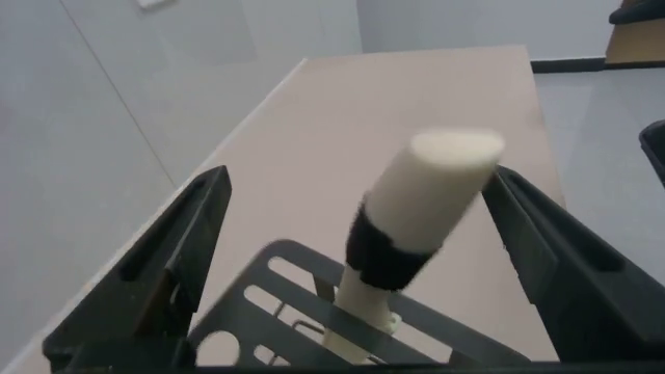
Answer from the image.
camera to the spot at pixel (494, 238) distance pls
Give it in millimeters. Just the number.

417

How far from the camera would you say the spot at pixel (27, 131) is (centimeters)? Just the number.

37.9

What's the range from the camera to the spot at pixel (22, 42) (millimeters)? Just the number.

368

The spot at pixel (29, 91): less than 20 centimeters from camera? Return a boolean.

false

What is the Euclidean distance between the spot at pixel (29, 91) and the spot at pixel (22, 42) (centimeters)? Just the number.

5.2

